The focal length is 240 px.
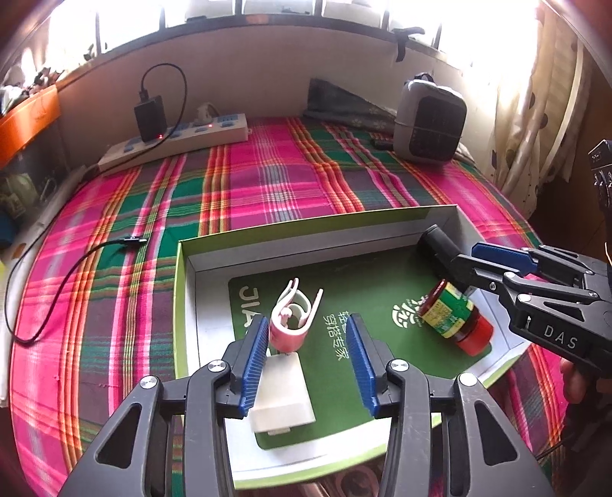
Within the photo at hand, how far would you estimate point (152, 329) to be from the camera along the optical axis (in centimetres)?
13.6

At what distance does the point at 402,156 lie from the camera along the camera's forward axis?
0.312 metres

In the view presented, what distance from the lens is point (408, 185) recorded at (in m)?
0.271

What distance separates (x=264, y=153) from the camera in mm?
288

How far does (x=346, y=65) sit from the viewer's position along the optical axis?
12.85 inches

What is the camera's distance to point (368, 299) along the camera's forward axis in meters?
0.163

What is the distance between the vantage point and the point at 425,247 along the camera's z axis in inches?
7.05

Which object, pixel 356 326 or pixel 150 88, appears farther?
pixel 150 88

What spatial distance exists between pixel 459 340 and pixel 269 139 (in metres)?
0.344

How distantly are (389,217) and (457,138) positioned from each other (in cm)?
24.9

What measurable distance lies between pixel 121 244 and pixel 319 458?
0.238m

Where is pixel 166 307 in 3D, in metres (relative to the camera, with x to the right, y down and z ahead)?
(-0.101, 0.034, 0.147)

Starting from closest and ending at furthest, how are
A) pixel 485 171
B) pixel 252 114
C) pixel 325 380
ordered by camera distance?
1. pixel 325 380
2. pixel 252 114
3. pixel 485 171

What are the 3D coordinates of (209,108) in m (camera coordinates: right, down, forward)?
(-0.162, -0.256, 0.313)

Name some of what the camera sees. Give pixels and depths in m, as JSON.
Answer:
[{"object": "pink clip", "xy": [291, 320], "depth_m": 0.132}, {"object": "bright plaid cloth", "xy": [267, 180], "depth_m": 0.244}, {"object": "jar", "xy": [453, 318], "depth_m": 0.127}, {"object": "shallow tray", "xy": [306, 237], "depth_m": 0.169}, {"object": "white block", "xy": [281, 397], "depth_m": 0.102}, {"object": "white power strip", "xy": [180, 142], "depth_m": 0.278}]

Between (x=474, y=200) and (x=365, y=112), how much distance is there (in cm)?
24.9

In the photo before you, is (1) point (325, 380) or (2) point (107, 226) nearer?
(1) point (325, 380)

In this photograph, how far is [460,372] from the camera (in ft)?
0.424
